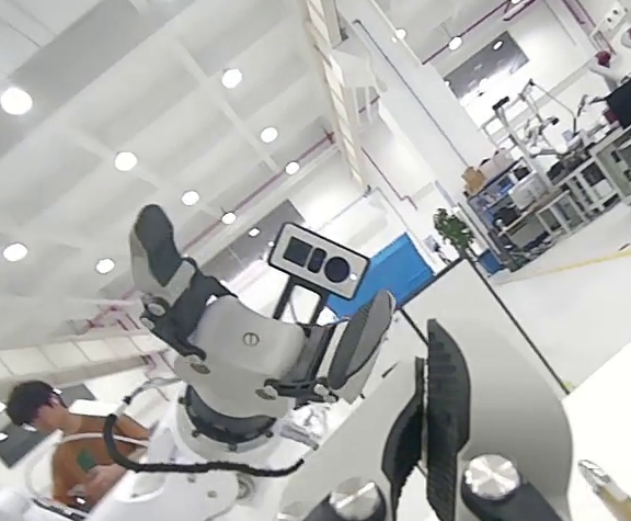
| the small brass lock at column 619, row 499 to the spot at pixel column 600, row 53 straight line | 778 cm |
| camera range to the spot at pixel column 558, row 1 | 722 cm |
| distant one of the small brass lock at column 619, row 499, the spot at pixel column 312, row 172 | The spot at pixel column 312, row 172 |
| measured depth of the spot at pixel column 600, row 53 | 666 cm |
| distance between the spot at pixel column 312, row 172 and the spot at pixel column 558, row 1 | 403 cm |
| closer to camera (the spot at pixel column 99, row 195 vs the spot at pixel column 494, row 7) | The spot at pixel column 99, row 195 |
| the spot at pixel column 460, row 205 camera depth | 652 cm |
